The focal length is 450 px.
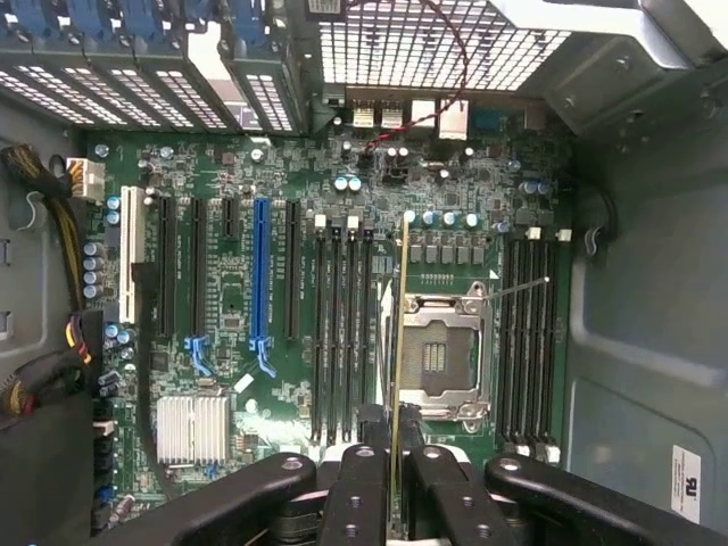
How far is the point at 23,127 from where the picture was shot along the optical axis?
24.3 centimetres

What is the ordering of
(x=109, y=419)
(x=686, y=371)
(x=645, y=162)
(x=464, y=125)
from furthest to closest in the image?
(x=109, y=419), (x=464, y=125), (x=645, y=162), (x=686, y=371)

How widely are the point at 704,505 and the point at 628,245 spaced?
5.19 inches

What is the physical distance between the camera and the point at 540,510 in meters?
0.094

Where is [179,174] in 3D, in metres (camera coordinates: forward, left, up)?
(0.293, 0.121, 0.068)

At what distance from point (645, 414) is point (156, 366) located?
0.956 ft

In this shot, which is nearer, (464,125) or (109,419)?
(464,125)

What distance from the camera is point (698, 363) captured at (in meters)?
0.196

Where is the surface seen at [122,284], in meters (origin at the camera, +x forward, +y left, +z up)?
(0.279, 0.151, -0.004)

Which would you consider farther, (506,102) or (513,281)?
(513,281)

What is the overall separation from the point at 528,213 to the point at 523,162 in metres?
0.035

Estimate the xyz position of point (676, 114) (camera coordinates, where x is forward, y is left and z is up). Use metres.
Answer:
(0.203, -0.144, 0.075)

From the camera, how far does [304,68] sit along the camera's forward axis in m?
0.232

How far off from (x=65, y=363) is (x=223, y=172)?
0.476 ft

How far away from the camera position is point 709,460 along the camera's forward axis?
0.188 metres

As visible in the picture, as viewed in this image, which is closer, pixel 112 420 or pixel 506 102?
pixel 506 102

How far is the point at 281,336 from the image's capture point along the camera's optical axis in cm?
29.8

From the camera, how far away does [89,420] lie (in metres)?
0.271

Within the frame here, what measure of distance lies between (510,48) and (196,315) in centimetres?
23.6

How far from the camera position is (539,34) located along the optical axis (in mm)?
195

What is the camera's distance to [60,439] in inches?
9.61

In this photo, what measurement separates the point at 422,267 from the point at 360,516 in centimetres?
23.0

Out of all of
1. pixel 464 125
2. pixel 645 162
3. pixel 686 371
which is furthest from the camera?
pixel 464 125
